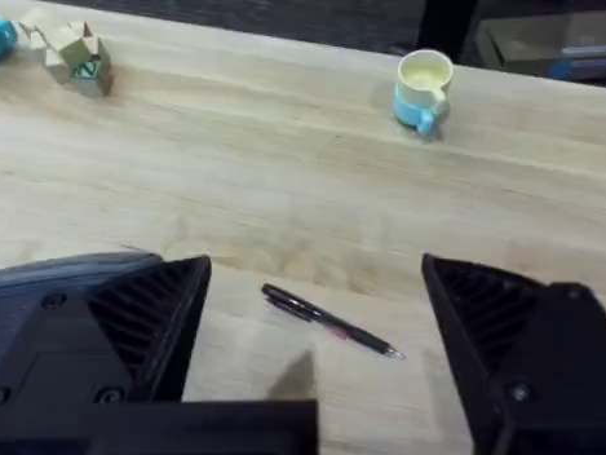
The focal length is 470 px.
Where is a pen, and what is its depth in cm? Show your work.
Position in the image: (281, 297)
Edge pixels: (261, 289), (405, 357)
Apparent size = √((405 - 261)² + (357 - 289)²) = 159 px
Actual size ≈ 14.5 cm
Distance from the camera = focal length · actual size / apparent size = 470 · 14.5 / 159 = 42.9 cm
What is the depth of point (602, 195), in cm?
49.9
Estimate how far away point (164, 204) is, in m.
0.494
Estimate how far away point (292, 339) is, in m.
0.432
